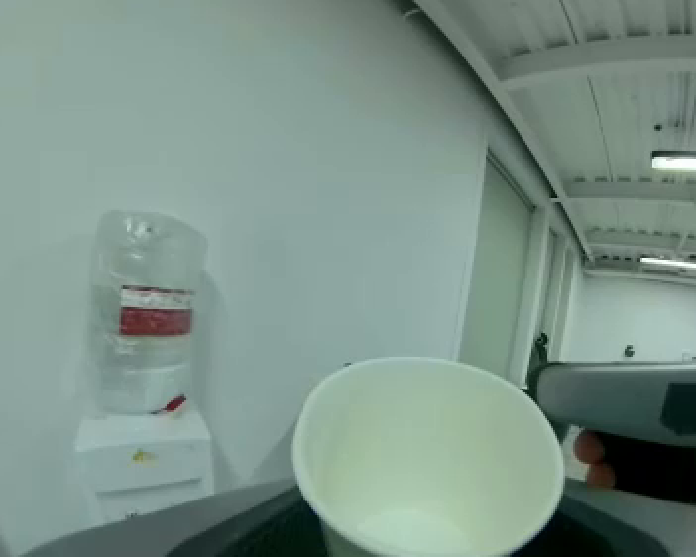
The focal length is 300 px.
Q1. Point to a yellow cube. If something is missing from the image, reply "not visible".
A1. not visible

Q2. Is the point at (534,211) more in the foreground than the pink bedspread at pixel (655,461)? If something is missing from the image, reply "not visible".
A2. not visible

Q3. Find the white paper cup and give the pixel. If something is missing from the image, reply "not visible".
A3. (427,500)

